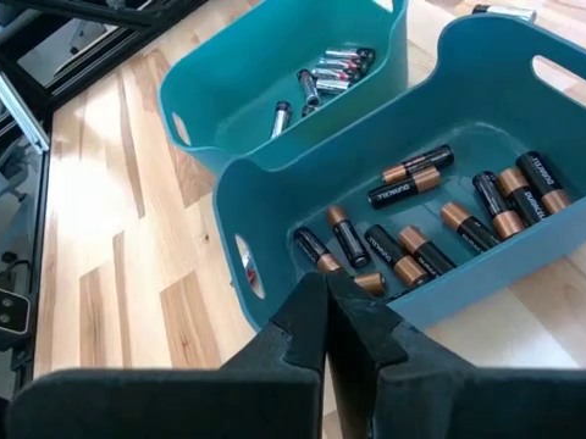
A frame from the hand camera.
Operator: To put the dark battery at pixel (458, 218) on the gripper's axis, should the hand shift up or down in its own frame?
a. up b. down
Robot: b
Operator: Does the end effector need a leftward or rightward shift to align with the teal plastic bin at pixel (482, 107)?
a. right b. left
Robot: a
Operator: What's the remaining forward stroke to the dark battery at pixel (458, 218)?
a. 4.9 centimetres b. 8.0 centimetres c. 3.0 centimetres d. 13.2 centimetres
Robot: d
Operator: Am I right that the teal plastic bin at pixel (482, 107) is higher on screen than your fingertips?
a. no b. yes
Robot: b
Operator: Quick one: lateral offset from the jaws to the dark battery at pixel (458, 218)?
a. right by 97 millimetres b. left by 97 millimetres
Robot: a
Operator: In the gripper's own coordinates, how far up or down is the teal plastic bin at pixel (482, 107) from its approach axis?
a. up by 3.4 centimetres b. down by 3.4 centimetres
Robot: a
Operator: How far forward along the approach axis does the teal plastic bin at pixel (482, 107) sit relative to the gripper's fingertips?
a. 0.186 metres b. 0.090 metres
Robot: a
